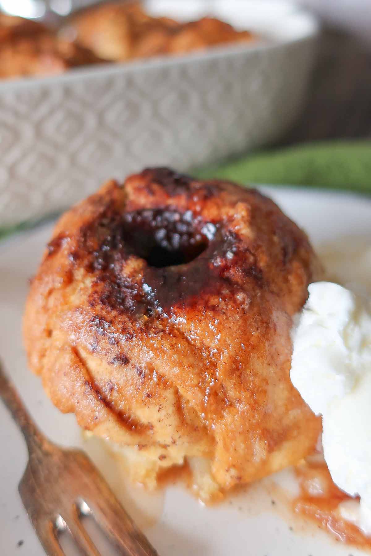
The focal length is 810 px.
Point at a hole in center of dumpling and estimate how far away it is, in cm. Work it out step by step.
Position in the image: (164, 236)
Opposite edges: (124, 228), (207, 244)
Apparent span = √((207 - 124)² + (244 - 228)²) = 85 px
Physical span ≈ 2.4 cm
Distance = focal length · physical span / apparent span = 810 · 2.4 / 85 = 22.9 cm
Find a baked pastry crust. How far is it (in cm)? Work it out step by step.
Position in the image: (177, 323)
Opposite edges: (97, 192), (266, 472)
Apparent span = √((266 - 97)² + (472 - 192)²) = 327 px
Physical span ≈ 8.6 cm
Distance = focal length · physical span / apparent span = 810 · 8.6 / 327 = 21.3 cm
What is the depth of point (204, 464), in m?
0.221
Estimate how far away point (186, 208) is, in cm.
23.4
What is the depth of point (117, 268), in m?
0.221
